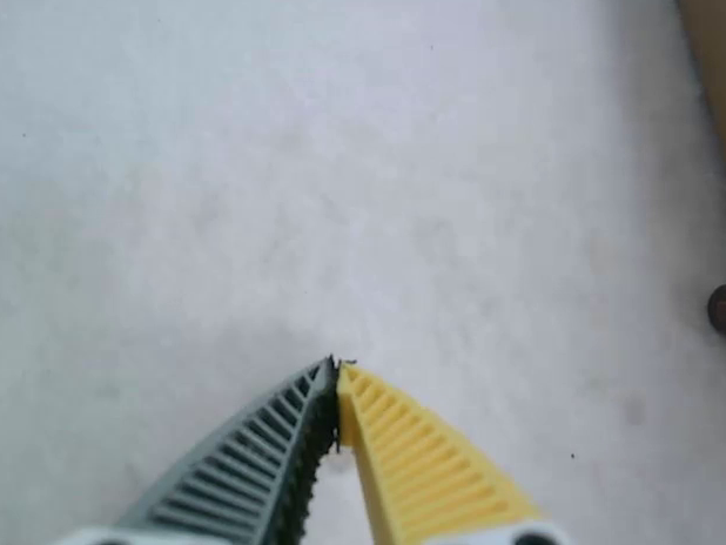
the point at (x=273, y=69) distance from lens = 19.4 centimetres
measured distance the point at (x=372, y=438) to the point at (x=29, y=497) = 10.0 centimetres
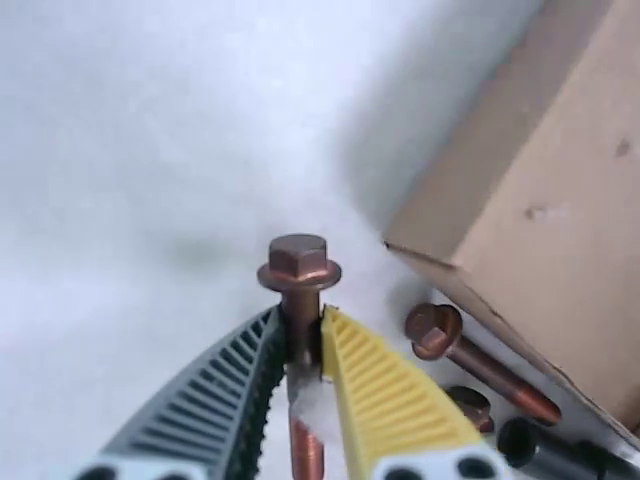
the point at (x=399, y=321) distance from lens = 16.8 centimetres
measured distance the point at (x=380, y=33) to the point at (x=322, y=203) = 6.2 centimetres
